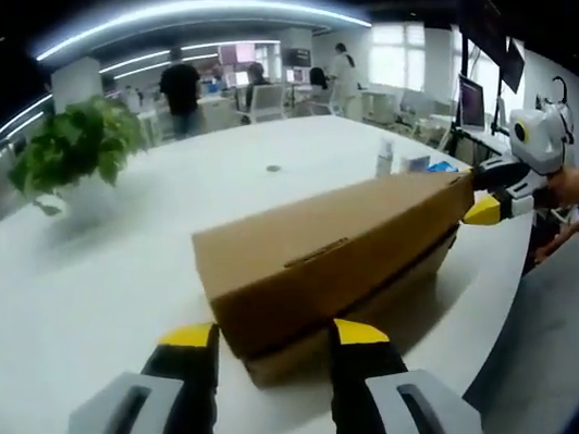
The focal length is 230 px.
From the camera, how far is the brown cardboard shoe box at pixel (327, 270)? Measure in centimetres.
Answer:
That's 11.3 centimetres.
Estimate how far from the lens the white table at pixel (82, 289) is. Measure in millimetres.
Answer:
Around 249 millimetres.
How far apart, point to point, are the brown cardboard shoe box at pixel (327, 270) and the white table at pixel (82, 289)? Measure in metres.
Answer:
0.397 metres
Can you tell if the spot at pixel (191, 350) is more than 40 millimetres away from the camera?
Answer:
Yes.
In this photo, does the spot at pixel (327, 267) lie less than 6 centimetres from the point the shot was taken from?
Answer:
No.
